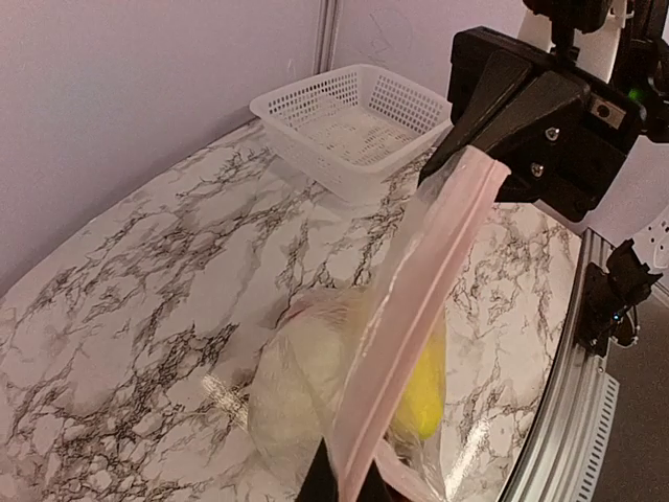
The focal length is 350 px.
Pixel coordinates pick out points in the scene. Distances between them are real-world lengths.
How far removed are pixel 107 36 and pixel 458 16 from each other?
1.990ft

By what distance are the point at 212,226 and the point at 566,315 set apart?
583 millimetres

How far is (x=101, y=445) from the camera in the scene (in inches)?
11.71

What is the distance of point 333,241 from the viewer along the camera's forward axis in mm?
521

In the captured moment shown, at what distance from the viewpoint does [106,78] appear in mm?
391

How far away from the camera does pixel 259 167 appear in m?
0.599

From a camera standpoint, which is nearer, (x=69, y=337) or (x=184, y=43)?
(x=69, y=337)

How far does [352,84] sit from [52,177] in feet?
2.022

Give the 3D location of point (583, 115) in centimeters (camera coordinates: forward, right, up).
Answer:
(13.0, 11.4, 6.7)

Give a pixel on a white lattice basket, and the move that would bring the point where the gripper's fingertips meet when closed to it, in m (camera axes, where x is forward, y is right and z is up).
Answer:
(354, 121), offset (0.636, 0.029, 0.349)

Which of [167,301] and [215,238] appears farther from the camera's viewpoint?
[215,238]

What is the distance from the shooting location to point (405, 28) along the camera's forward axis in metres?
0.626

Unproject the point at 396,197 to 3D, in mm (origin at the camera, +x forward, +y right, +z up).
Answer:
(600, 96, 105)

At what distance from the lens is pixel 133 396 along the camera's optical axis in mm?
340

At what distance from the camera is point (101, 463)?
0.934ft

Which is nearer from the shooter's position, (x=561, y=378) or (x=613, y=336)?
(x=561, y=378)

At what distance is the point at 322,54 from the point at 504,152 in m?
0.792

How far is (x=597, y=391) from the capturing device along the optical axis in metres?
0.413
